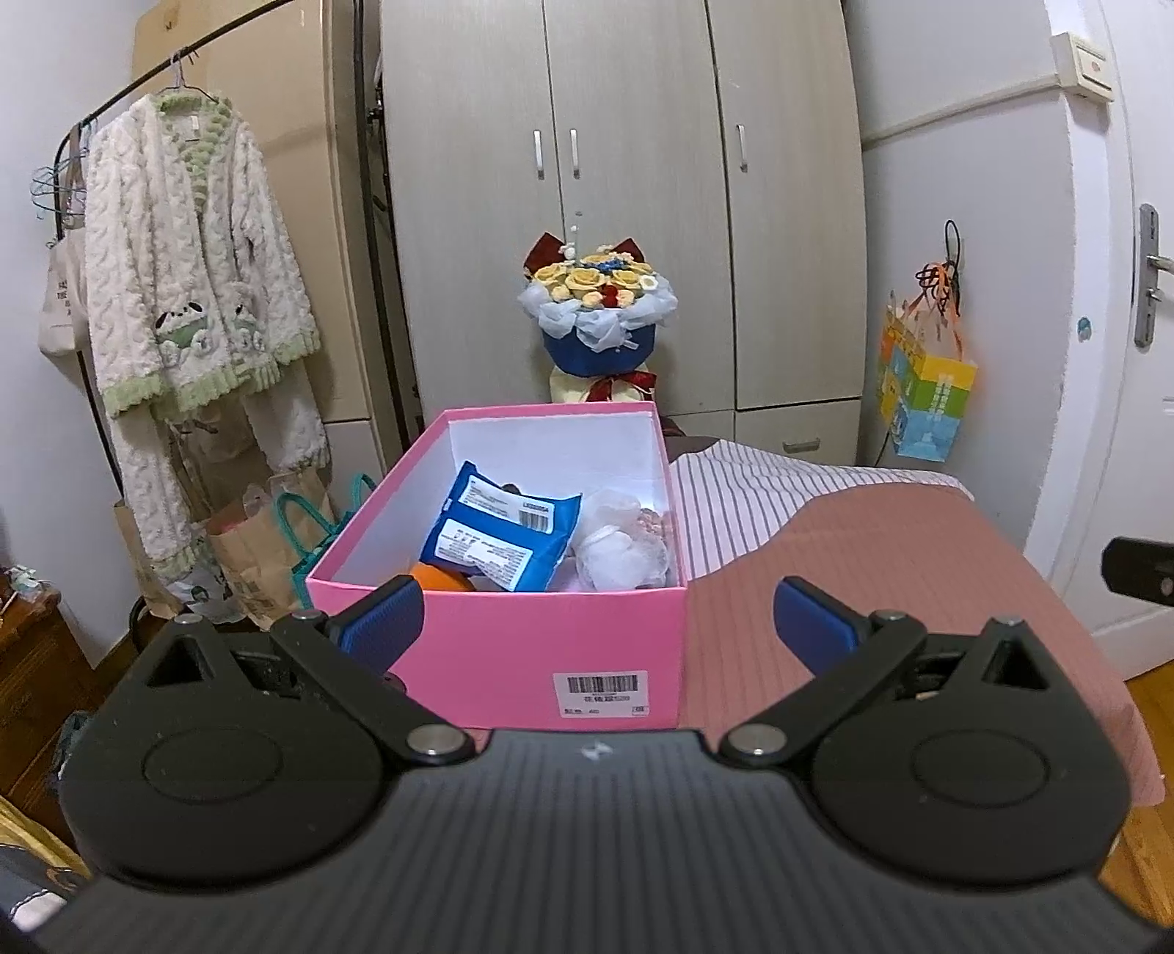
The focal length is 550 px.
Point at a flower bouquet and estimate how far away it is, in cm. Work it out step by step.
Pixel: (609, 296)
Edge pixels: (521, 303), (671, 312)
Span in the image = √((671 − 521)² + (312 − 303)²) = 150 px
Actual span ≈ 25.7 cm
Distance = focal length × actual span / span in the image = 550 × 25.7 / 150 = 94.2 cm
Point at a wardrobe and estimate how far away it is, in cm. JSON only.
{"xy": [698, 130], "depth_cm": 100.4}
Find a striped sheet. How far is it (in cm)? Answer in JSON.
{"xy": [739, 494], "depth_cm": 54.3}
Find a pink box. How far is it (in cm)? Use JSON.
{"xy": [495, 660], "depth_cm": 27.4}
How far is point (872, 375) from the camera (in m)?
1.22
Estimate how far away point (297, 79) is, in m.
0.96
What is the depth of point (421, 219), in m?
1.04
